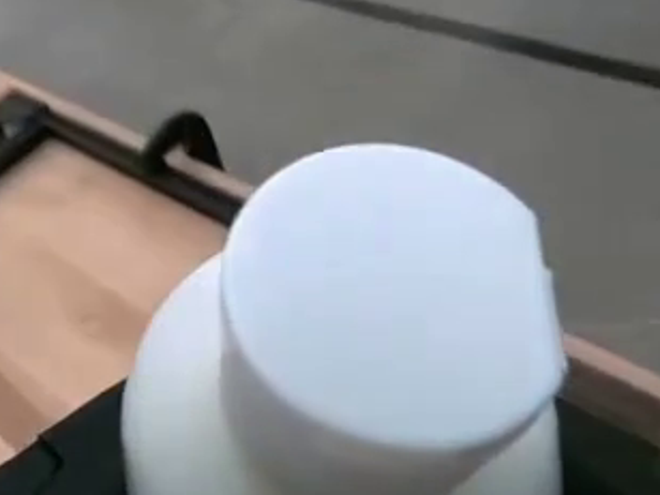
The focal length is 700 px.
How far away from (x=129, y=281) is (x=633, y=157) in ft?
4.852

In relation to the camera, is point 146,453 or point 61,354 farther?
point 61,354

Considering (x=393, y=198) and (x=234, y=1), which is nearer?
(x=393, y=198)

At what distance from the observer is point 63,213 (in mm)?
586

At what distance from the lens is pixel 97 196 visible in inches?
23.37

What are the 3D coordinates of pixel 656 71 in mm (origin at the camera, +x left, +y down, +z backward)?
(-832, -451, -1894)

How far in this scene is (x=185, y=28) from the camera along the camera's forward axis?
237.0 cm

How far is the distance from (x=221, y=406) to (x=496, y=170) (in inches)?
68.17

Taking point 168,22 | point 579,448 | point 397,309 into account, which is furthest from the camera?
point 168,22

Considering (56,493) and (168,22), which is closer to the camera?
(56,493)

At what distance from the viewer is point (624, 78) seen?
6.204ft

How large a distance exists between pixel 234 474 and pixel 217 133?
6.472 ft

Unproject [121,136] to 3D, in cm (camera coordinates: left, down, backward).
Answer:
(19.2, -10.2, -62.1)

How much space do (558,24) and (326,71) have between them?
0.668 metres

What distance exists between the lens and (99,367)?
18.84 inches

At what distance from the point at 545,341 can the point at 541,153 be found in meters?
1.785

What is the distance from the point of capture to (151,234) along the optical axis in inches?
21.84

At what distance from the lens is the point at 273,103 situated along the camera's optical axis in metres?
2.031

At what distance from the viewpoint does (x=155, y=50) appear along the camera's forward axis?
231.1 cm

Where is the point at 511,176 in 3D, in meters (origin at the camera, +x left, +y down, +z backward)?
(-0.425, -0.168, -1.720)

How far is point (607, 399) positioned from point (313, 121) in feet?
5.299

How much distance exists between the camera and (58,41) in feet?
8.045

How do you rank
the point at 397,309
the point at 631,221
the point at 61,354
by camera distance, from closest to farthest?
the point at 397,309 → the point at 61,354 → the point at 631,221
